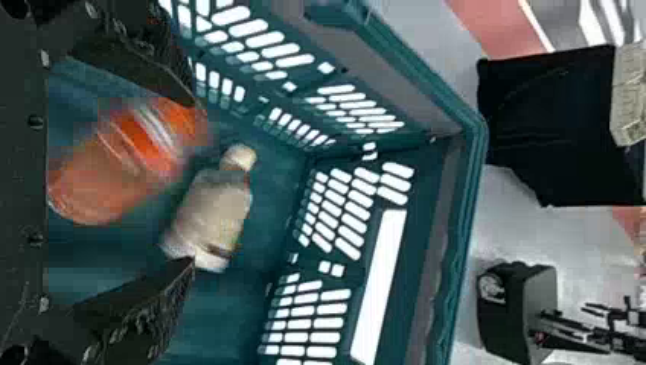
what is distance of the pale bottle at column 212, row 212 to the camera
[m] 0.332 m
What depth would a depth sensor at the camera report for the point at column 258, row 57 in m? 0.262 m
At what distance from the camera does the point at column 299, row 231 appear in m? 0.435 m
